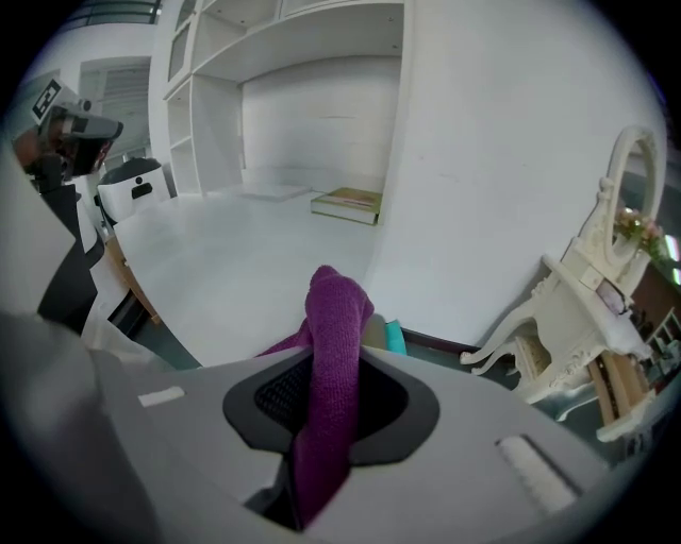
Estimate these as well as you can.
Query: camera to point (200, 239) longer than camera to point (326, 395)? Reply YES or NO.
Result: YES.
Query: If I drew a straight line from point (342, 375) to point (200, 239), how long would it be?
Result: 0.333 meters.
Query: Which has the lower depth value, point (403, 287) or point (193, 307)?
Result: Point (193, 307).
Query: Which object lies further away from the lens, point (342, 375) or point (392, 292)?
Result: Point (392, 292).
